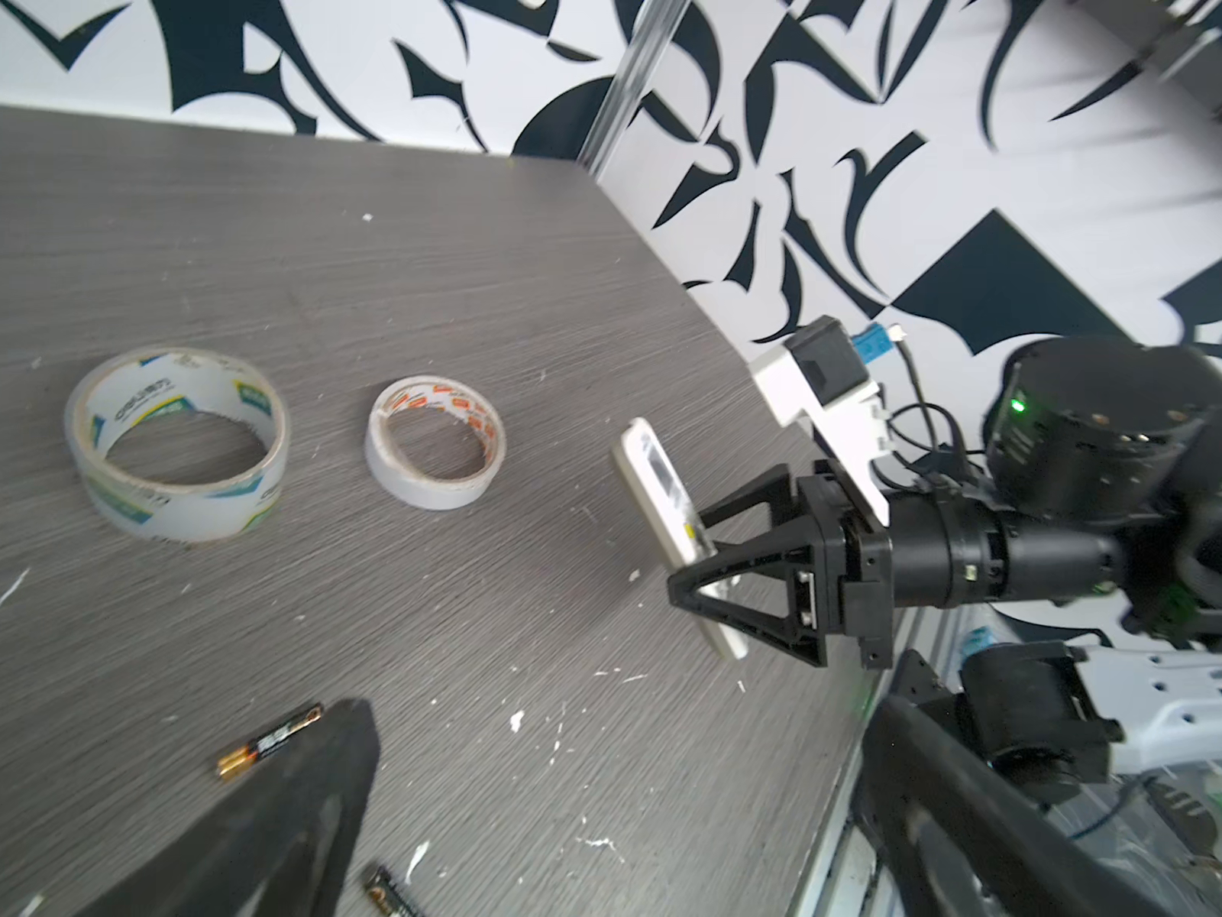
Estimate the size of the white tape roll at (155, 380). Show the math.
Physical size ≈ 9.4 cm
Edges: (168, 539), (183, 347)
Size in the image = √((183 - 168)² + (539 - 347)²) = 193 px
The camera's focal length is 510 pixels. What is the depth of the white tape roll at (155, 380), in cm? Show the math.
Depth = focal length × physical size / size in the image = 510 × 9.4 / 193 = 24.8 cm
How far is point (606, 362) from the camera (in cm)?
54.2
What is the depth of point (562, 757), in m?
0.305
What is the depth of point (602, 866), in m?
0.285
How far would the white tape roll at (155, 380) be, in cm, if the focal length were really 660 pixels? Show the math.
Depth = focal length × physical size / size in the image = 660 × 9.4 / 193 = 32.1 cm
